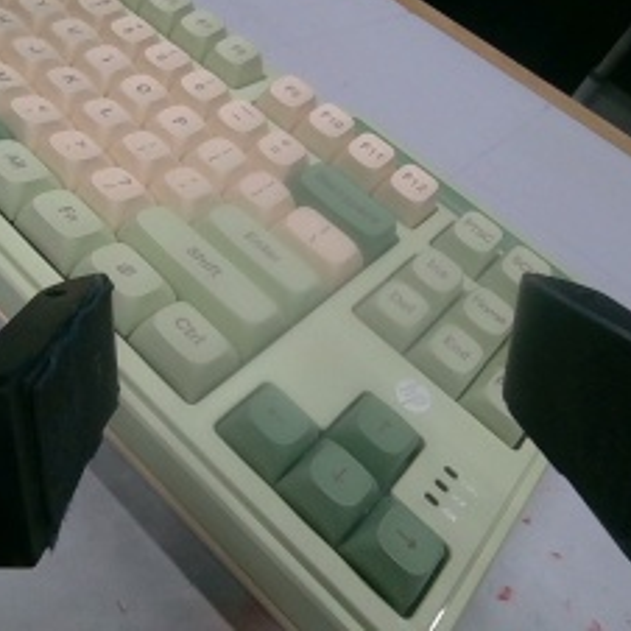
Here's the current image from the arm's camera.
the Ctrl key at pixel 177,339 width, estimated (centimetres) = 2.2
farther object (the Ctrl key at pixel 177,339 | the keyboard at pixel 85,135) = keyboard
